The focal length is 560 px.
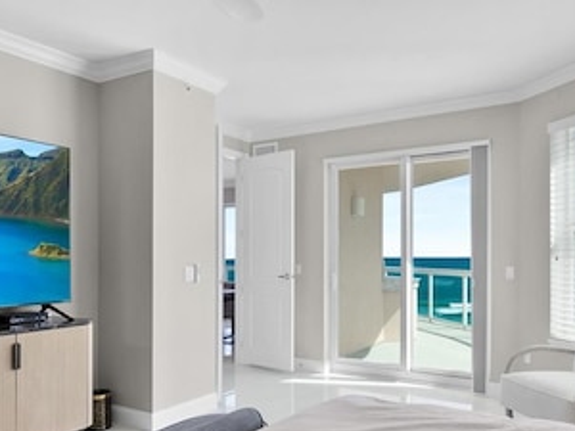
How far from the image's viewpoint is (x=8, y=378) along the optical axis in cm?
291

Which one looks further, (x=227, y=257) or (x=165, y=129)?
(x=227, y=257)

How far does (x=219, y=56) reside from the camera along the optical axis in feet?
13.0

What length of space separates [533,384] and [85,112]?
11.5 feet

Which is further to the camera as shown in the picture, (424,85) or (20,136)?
(424,85)

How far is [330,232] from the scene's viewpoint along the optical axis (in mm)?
5757

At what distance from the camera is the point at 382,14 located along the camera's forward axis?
333 centimetres

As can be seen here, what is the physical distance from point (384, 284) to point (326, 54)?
2.49m

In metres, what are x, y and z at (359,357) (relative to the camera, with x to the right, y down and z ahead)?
(0.73, 1.47, 5.64)

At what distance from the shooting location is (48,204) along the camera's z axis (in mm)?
3549

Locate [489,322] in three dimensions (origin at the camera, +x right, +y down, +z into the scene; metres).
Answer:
(1.76, 0.95, 4.85)

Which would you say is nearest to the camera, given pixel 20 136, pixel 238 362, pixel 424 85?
pixel 20 136

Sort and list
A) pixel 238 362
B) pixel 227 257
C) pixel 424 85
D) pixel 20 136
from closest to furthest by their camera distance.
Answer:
pixel 20 136, pixel 424 85, pixel 238 362, pixel 227 257

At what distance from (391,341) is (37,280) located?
3.42m

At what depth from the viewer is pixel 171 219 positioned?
400 centimetres

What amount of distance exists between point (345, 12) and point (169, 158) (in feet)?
5.13

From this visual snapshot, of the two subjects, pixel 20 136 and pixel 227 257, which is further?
pixel 227 257

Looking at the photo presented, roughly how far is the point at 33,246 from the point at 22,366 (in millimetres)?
807

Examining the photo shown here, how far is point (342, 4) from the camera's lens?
3.20 meters

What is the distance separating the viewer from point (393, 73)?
436 centimetres

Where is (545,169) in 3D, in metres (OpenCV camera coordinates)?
(2.02, -0.34, 4.49)

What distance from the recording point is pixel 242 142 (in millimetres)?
6179

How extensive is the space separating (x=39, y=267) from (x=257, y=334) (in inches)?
111
